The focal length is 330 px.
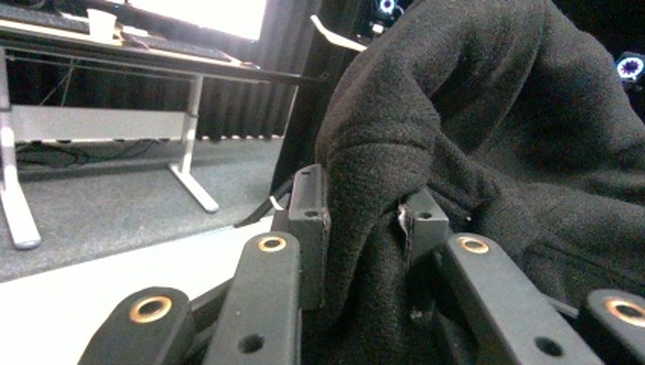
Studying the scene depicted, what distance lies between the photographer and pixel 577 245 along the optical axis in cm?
15.4

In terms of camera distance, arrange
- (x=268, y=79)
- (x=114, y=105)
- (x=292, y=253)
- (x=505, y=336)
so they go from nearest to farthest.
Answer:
(x=505, y=336) < (x=292, y=253) < (x=268, y=79) < (x=114, y=105)

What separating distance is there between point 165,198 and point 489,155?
1757 millimetres

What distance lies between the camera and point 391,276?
0.082 m

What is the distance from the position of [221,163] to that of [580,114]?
7.250ft

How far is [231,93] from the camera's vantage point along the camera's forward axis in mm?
2341

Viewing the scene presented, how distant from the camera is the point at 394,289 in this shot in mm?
81

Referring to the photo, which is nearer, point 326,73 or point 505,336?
point 505,336

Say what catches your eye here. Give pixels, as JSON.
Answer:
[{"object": "cap", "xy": [487, 137]}]

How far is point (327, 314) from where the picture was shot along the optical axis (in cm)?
8.6

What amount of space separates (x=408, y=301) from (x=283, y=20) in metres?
2.444

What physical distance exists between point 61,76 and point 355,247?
6.611ft

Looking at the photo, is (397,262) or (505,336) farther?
(397,262)

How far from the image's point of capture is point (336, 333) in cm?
8.8

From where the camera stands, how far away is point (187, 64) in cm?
106.0

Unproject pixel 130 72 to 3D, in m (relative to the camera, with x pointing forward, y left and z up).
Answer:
(1.778, 1.044, 0.601)

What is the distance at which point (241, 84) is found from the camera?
2360 millimetres

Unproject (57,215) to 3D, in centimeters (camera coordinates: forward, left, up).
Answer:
(135.9, 110.3, -13.4)
